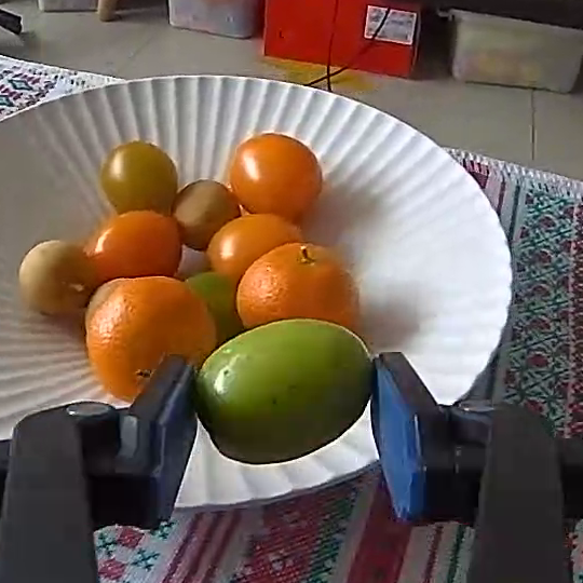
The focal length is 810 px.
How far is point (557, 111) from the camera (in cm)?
111.5
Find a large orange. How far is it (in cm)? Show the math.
Pixel: (153, 319)
Edges: (89, 360), (202, 301)
Size in the image = √((202 - 89)² + (360 - 301)²) = 127 px
Actual size ≈ 3.6 cm
Depth = focal length · actual size / size in the image = 810 · 3.6 / 127 = 23.0 cm
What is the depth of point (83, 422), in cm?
9.5
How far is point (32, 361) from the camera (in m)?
0.239
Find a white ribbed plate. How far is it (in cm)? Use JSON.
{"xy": [410, 220], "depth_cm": 28.4}
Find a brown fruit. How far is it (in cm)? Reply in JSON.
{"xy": [207, 206], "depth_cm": 28.7}
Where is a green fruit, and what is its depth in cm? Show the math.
Pixel: (285, 387)
Edges: (265, 325), (305, 454)
Size in the image = √((305 - 265)² + (454 - 325)²) = 135 px
Actual size ≈ 2.3 cm
Depth = focal length · actual size / size in the image = 810 · 2.3 / 135 = 13.8 cm
